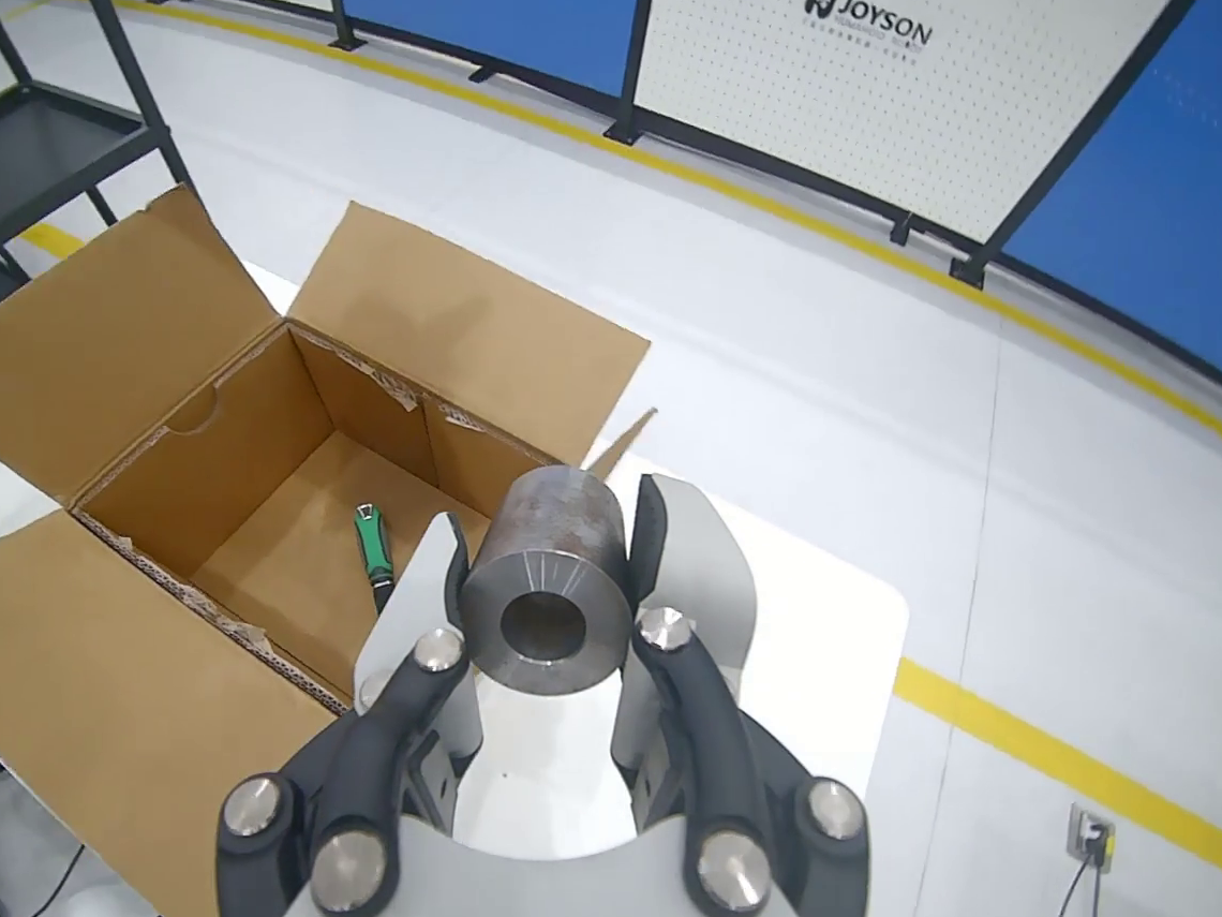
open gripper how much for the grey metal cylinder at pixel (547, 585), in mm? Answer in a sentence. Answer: For the grey metal cylinder at pixel (547, 585), the width is 35 millimeters.
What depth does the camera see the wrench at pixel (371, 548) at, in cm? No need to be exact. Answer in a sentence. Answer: The estimated depth of the wrench at pixel (371, 548) from the camera is 51 centimeters.
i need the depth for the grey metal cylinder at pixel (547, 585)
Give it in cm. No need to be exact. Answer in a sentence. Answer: In this image, the depth of the grey metal cylinder at pixel (547, 585) is roughly 11 centimeters.
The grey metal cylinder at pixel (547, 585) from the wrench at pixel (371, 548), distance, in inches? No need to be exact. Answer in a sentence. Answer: Measured in 3D, the distance from the grey metal cylinder at pixel (547, 585) to the wrench at pixel (371, 548) is 17 inches.
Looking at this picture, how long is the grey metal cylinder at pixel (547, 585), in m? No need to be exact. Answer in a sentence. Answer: Physically, the grey metal cylinder at pixel (547, 585) is about 0.05 meters in length.
